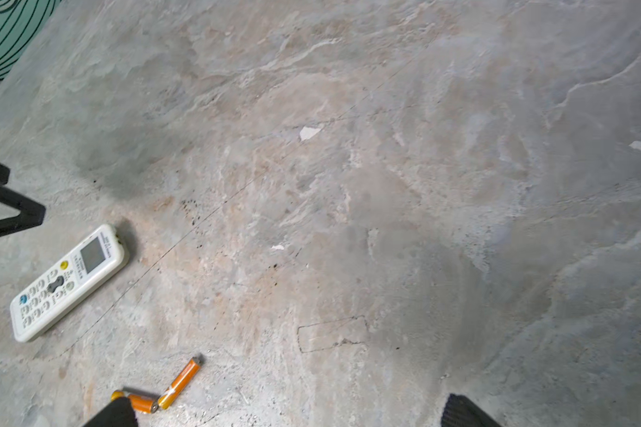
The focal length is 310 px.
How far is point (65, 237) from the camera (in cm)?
35.9
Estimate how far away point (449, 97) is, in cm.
27.8
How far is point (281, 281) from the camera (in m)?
0.27
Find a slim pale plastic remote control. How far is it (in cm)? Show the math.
Location: (78, 273)
Opposite edges: (13, 328), (119, 239)
Size in pixels = sqrt((119 - 13)^2 + (328 - 239)^2) = 138 px
Real size: about 13.8 cm
Depth = focal length * real size / size in pixels = 310 * 13.8 / 138 = 31.0 cm
